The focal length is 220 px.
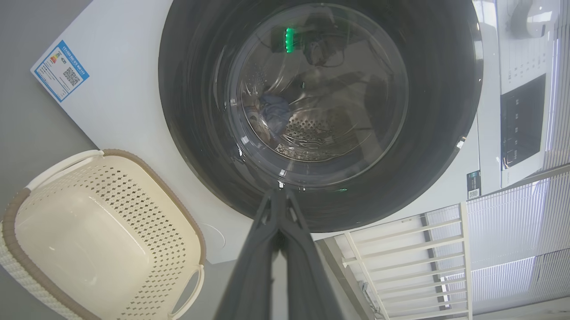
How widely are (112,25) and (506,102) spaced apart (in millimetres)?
636

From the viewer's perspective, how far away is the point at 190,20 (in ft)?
0.93

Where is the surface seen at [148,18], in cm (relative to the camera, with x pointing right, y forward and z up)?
(-20.6, 31.0, 22.9)

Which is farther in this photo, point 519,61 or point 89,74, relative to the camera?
point 89,74

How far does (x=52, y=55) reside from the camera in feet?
1.15

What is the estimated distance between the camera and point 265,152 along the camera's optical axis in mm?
436

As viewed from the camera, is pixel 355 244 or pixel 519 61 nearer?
pixel 519 61

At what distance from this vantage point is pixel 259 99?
383mm

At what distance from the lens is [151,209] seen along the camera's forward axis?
45.3 cm

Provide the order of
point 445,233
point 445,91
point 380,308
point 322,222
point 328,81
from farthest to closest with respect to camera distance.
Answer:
point 380,308 > point 445,233 > point 322,222 > point 328,81 > point 445,91

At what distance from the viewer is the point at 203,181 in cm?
41.7

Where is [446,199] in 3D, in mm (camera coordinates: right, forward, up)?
(325, 430, -59)

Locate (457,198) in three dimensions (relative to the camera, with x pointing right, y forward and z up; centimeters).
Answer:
(34.3, 42.5, -5.5)

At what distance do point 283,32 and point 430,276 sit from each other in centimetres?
223.5

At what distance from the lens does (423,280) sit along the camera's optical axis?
6.054 feet

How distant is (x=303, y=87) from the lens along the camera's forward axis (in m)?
0.37

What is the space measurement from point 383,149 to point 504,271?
2.34 meters

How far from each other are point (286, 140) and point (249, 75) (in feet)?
0.44

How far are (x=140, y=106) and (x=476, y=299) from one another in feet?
9.62

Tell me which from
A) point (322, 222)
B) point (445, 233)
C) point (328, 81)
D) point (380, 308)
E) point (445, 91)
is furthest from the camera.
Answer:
point (380, 308)

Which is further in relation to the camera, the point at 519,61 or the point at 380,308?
the point at 380,308

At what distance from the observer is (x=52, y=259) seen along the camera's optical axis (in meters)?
0.34

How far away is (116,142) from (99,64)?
0.15m
